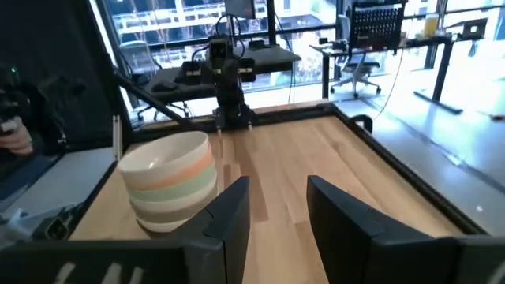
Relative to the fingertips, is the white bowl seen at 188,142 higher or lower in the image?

Higher

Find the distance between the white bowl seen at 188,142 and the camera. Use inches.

Approximately 18.9 in

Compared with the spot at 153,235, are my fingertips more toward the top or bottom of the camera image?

Top

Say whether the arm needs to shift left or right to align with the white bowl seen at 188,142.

Left

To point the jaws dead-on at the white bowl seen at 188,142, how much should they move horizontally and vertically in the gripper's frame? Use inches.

5.5 in left / 4.4 in down

